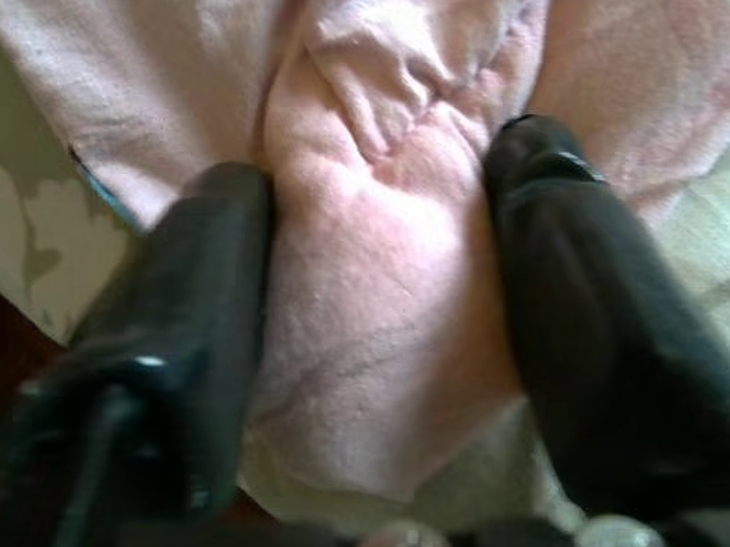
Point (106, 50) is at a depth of 9.2cm.
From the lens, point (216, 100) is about 9.2cm away.
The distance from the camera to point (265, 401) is 7.7cm.
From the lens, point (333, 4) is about 8.1cm away.
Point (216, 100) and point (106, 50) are 2.1cm apart.
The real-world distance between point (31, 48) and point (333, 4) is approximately 5.1cm.
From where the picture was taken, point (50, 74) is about 9.1cm away.
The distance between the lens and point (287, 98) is 8.8cm.
